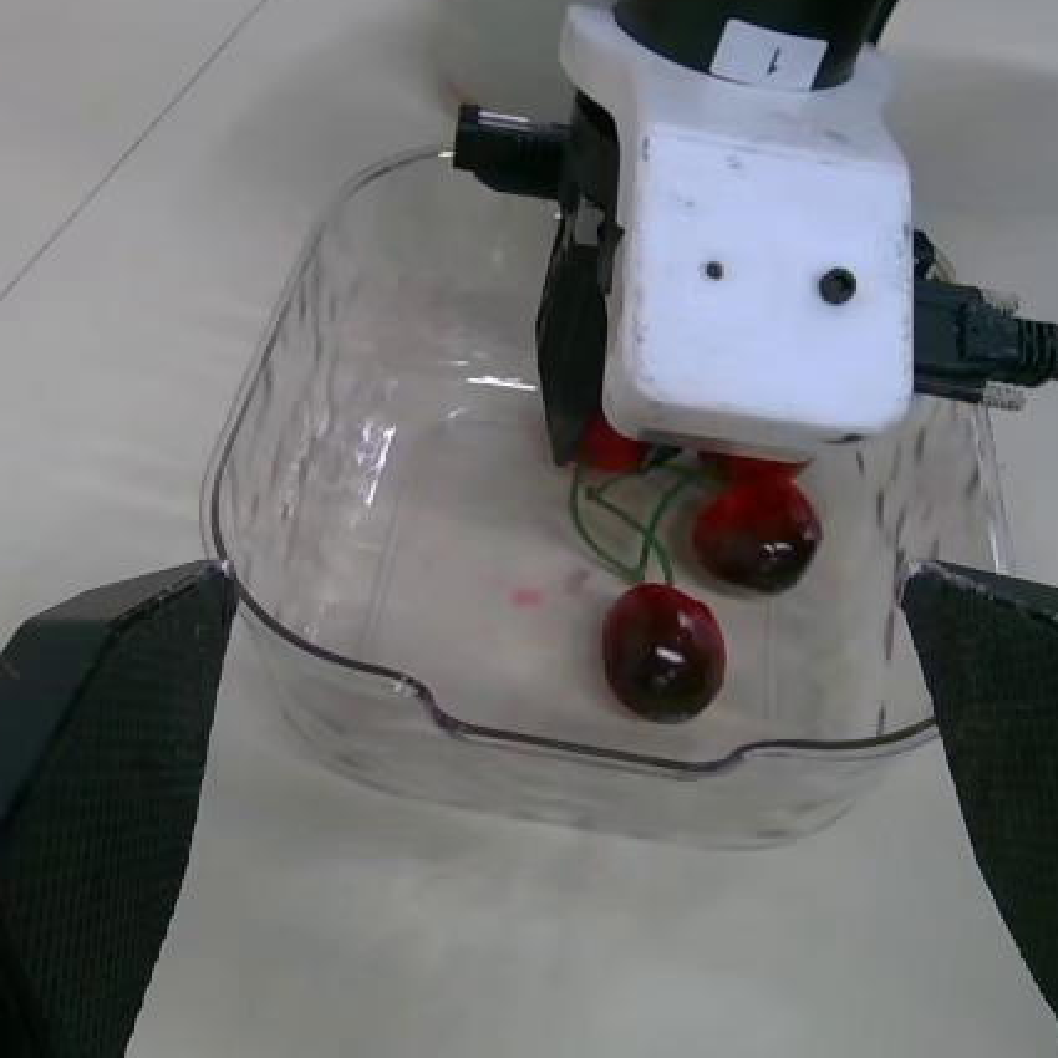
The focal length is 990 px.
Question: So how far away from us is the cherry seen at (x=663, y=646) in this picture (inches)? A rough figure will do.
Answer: It's 9 inches away.

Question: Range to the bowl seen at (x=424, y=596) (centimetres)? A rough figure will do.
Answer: I'd estimate 26 centimetres.

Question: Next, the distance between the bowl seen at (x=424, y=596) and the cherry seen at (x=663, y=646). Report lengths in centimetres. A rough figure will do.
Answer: Around 6 centimetres.

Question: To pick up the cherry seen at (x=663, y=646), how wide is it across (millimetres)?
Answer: It measures about 29 millimetres.

